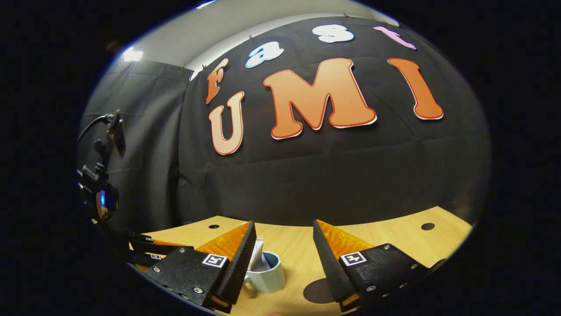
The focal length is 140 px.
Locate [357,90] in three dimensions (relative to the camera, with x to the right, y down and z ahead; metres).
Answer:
(0.241, -0.262, 0.351)

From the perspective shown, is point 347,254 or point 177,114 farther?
point 177,114

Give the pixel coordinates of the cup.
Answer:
(268,276)

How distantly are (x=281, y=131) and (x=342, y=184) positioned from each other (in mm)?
309

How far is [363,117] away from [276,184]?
1.371ft

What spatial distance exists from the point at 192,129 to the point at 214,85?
36.6 cm

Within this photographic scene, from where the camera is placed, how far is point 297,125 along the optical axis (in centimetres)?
47.7

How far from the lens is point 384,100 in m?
0.316

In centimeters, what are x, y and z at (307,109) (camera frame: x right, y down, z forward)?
(8.3, -20.7, 44.9)

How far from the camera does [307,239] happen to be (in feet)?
1.324

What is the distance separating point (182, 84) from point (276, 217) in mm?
1316

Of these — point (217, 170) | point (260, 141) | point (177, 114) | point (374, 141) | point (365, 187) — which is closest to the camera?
point (374, 141)

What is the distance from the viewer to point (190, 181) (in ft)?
2.768

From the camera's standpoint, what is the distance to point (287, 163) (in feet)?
1.700

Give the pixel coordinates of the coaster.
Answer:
(316, 292)

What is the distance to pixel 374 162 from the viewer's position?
1.223 ft

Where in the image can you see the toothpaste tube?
[259,260]

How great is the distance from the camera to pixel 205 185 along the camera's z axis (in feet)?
2.526

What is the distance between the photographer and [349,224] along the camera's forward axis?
44.2 cm

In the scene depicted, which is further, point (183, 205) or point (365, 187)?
point (183, 205)
